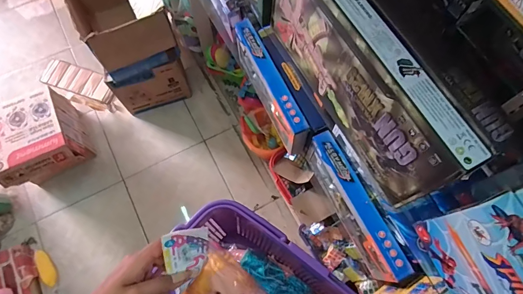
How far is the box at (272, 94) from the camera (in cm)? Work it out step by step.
Edges: (236, 23), (303, 150)
Real span ≈ 38.6 cm
Span in pixels = √((303 - 236)² + (150 - 23)²) = 144 px
Focal length ≈ 340 px
Distance = focal length · real span / span in pixels = 340 · 38.6 / 144 = 91.1 cm
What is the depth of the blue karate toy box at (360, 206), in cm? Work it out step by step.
Edges: (312, 137), (400, 282)
Real span ≈ 40.5 cm
Span in pixels = √((400 - 312)² + (282 - 137)²) = 170 px
Distance = focal length · real span / span in pixels = 340 · 40.5 / 170 = 81.0 cm
